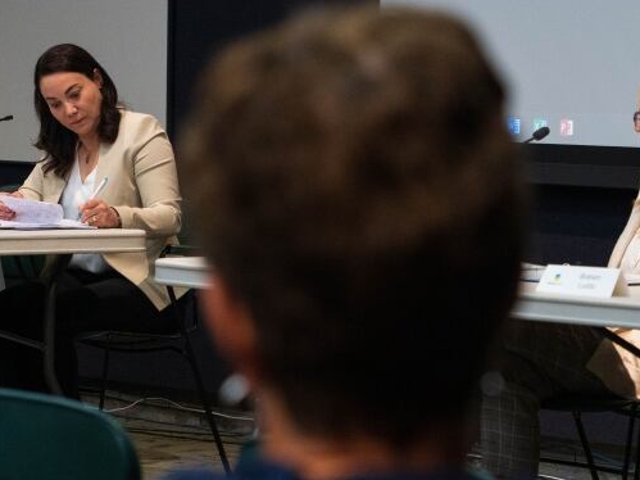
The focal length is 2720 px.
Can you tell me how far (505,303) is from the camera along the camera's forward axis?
1175mm

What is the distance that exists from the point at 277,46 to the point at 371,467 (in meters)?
0.19

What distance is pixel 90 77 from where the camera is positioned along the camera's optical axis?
7873mm

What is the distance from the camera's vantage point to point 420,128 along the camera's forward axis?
108 centimetres

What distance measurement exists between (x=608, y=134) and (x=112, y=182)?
1.66m

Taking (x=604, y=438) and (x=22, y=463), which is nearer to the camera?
(x=22, y=463)

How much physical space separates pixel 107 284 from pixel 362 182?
6.50 metres

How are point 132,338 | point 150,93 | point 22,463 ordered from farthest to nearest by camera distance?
point 150,93, point 132,338, point 22,463

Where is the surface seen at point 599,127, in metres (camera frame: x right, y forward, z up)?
(0.87, 8.48, 0.35)

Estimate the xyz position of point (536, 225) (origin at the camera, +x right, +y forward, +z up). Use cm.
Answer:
(70, 884, 5)

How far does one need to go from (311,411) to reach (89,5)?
9719 mm

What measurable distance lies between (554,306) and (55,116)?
3134 mm

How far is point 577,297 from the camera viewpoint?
196 inches

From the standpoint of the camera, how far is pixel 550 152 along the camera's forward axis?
8.73 m

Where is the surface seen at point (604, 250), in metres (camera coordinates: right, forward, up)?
(0.90, 8.58, -0.03)

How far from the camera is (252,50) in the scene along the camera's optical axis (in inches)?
44.6

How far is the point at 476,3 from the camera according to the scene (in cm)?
888

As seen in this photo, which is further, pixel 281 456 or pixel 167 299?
pixel 167 299

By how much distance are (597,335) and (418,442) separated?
472cm

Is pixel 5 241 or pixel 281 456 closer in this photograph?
pixel 281 456

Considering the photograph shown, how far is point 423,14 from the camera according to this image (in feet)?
3.73

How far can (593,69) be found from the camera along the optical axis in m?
8.47

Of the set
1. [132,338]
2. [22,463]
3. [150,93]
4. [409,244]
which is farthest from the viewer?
[150,93]
